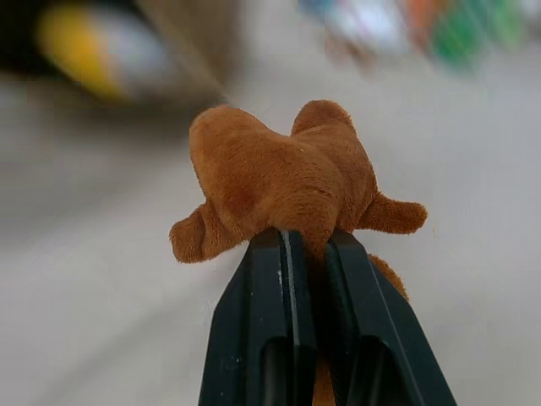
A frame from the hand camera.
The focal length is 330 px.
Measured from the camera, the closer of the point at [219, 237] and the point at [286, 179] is the point at [286, 179].
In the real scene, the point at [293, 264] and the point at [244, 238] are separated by 4.0 cm, point to point.
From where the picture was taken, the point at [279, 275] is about 6.7 cm away.
